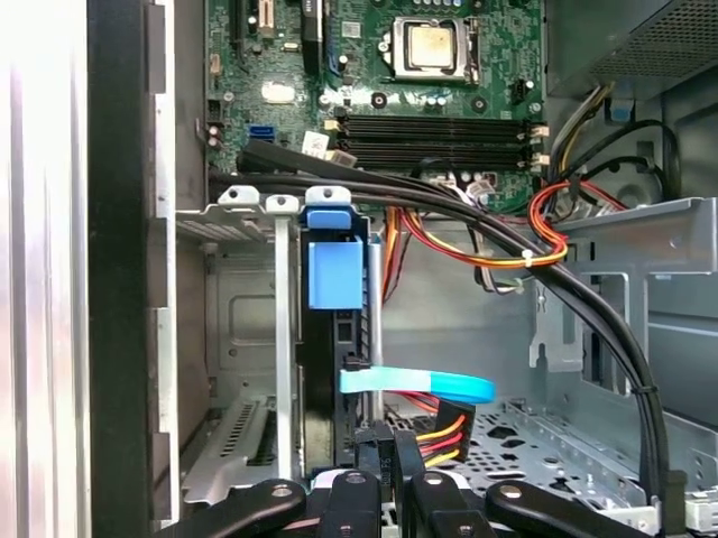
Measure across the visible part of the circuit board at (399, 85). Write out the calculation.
True size ≈ 24.5 cm
Opposite edges: (208, 85), (542, 85)
Size in pixels = 542 − 208 = 334 px
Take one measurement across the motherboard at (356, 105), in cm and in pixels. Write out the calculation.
True size ≈ 24.2 cm
Opposite edges: (208, 105), (542, 105)
Size in pixels = 542 − 208 = 334 px
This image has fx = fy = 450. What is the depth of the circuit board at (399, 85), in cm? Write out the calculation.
Depth = focal length × true size ÷ size in pixels = 450 × 24.5 ÷ 334 = 33.0 cm
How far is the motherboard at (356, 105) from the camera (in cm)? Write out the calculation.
Depth = focal length × true size ÷ size in pixels = 450 × 24.2 ÷ 334 = 32.6 cm
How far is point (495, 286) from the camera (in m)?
0.290
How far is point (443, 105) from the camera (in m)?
0.322
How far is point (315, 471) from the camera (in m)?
0.175
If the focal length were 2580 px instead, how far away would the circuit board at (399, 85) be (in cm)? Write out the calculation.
Depth = focal length × true size ÷ size in pixels = 2580 × 24.5 ÷ 334 = 189.3 cm
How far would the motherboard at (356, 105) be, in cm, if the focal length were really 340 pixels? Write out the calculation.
Depth = focal length × true size ÷ size in pixels = 340 × 24.2 ÷ 334 = 24.6 cm
